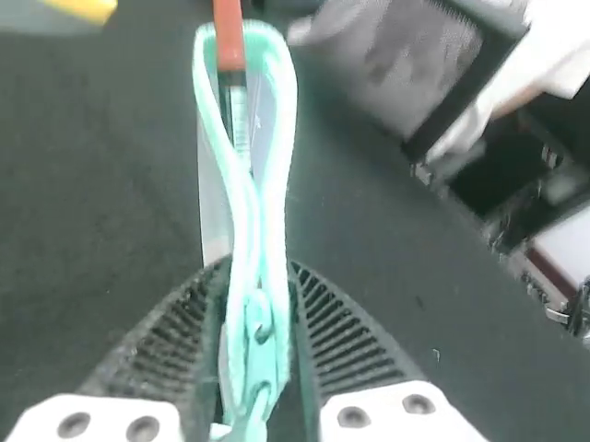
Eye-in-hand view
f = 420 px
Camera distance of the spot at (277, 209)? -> Somewhere near 12.1 cm.
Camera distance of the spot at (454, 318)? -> Somewhere near 39.1 cm.
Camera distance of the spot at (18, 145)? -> Somewhere near 32.8 cm.
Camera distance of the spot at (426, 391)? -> Somewhere near 8.0 cm.
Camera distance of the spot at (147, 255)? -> Somewhere near 31.5 cm.
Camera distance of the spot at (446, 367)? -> Somewhere near 35.7 cm.
